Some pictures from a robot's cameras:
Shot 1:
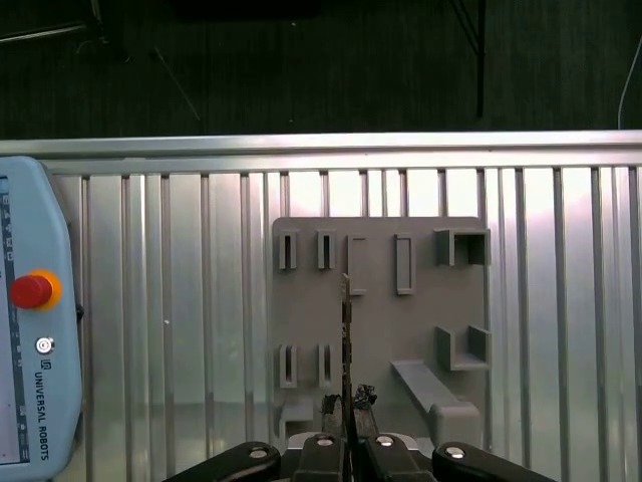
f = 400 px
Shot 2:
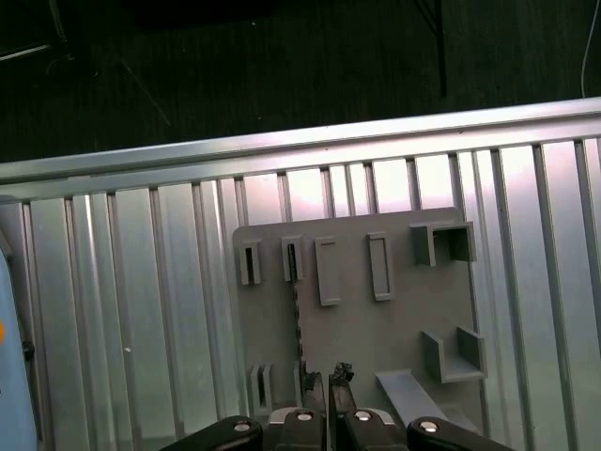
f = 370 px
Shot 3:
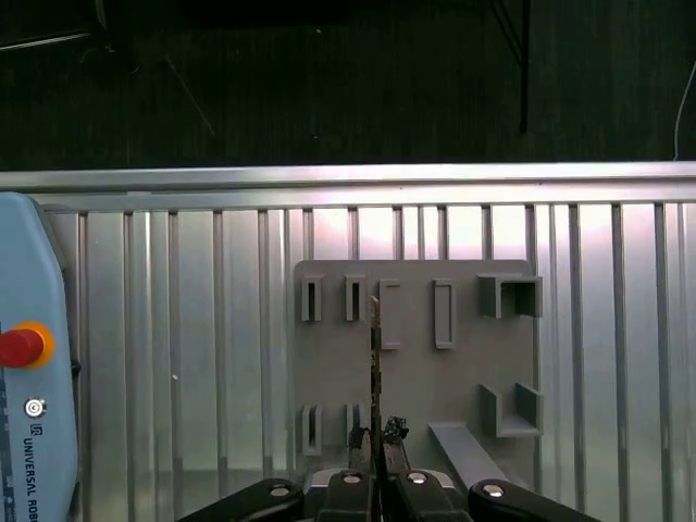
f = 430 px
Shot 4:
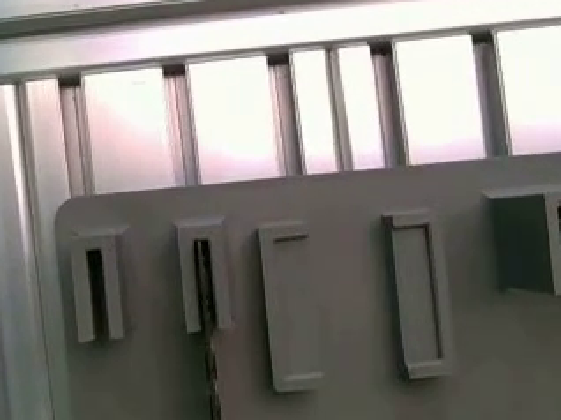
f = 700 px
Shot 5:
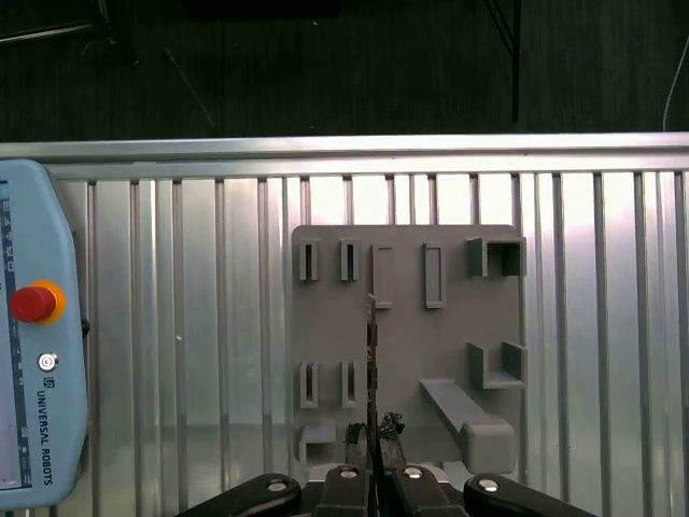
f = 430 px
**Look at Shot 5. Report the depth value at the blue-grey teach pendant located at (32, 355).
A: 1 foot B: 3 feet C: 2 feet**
A

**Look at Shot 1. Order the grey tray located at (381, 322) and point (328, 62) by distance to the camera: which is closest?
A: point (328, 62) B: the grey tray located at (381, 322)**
B

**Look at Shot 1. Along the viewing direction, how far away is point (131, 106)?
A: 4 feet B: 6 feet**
A

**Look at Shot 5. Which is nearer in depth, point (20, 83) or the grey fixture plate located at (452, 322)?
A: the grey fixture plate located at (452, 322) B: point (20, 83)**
A

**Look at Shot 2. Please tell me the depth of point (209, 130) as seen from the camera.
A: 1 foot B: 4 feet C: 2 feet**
B

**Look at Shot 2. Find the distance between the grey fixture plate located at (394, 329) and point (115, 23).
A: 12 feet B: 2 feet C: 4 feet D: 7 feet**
C

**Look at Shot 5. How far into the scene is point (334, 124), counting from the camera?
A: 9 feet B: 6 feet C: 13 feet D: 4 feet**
D

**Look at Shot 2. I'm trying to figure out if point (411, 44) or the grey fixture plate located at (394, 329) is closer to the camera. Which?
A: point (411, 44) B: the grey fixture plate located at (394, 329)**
B

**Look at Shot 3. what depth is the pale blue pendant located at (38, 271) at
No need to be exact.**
1 foot

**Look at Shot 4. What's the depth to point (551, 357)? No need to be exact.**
1 foot

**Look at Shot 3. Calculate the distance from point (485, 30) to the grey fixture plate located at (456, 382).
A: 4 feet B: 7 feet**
A

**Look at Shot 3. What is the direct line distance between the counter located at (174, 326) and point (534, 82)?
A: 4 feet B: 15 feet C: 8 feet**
A

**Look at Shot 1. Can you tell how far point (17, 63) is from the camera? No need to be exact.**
4 feet

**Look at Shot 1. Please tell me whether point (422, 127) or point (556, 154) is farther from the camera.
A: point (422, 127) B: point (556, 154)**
A

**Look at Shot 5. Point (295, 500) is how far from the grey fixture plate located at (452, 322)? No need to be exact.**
1 foot

